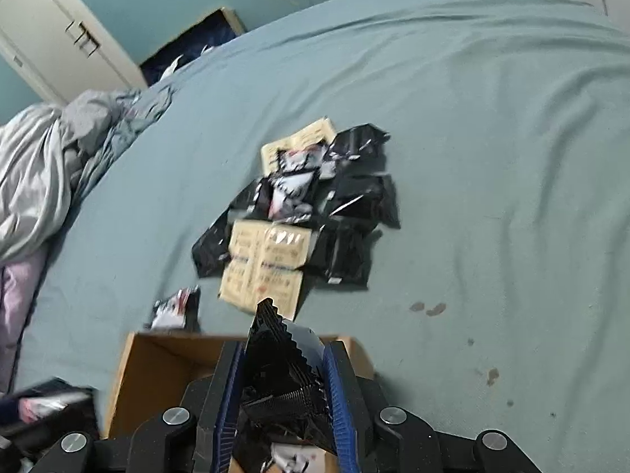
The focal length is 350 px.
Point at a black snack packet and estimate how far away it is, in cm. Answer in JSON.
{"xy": [366, 198], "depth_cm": 28.9}
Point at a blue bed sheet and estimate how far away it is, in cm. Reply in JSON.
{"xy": [562, 177], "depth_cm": 22.3}
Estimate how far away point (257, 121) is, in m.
0.496
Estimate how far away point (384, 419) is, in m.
0.079
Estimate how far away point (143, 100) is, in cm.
97.5
